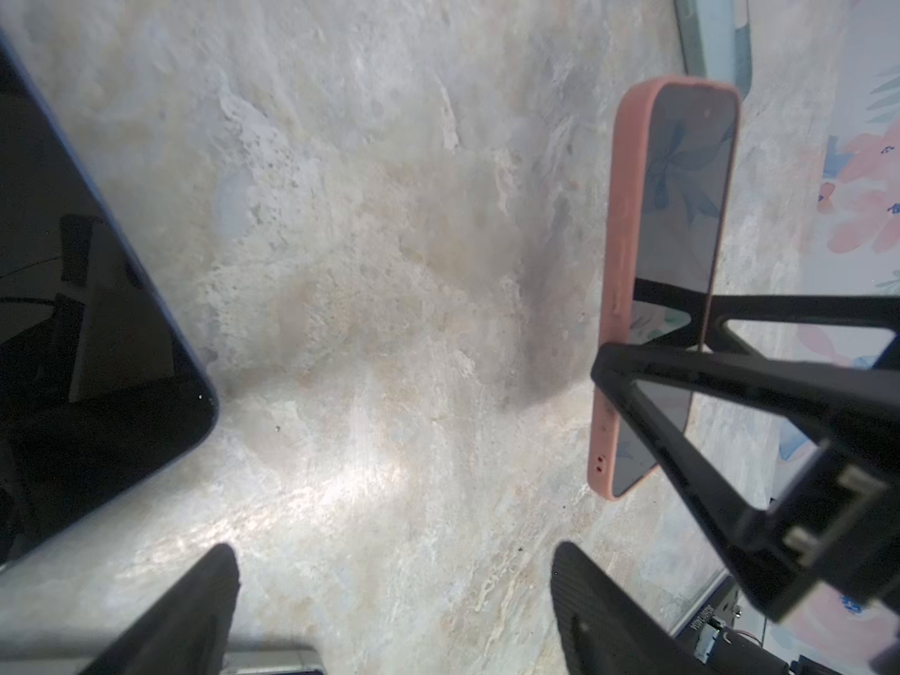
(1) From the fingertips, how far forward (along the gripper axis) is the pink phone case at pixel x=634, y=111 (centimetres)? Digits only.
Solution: 7.3
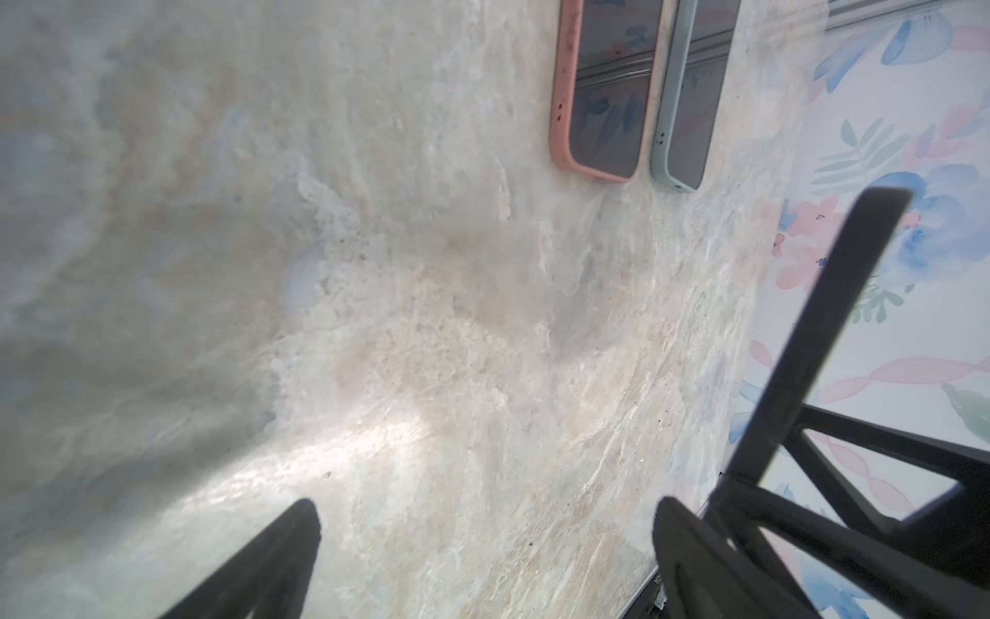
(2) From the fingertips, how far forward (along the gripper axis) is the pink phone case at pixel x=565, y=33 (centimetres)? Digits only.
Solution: 12.8
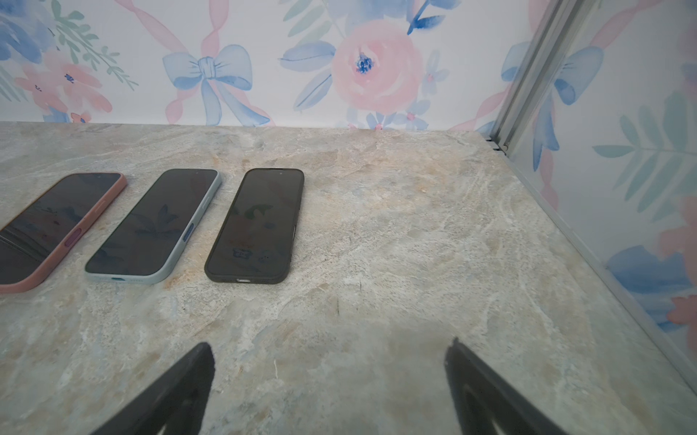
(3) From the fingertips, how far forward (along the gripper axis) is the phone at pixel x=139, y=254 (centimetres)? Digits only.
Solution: 14.9
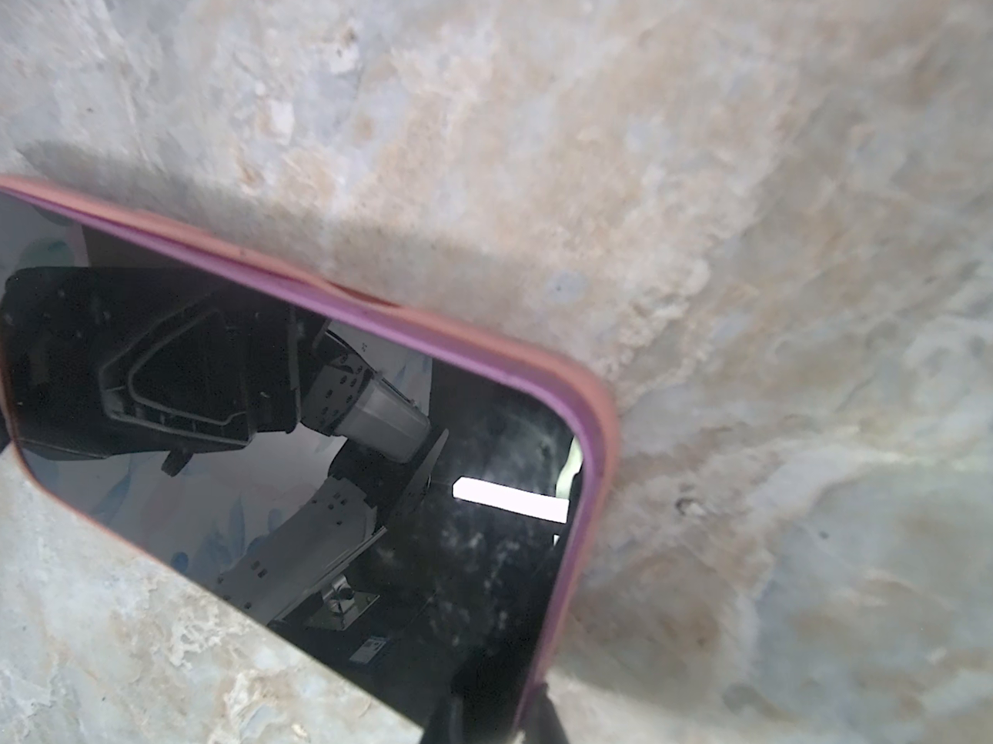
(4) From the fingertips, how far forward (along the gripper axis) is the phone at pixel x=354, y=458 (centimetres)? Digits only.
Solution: 2.0
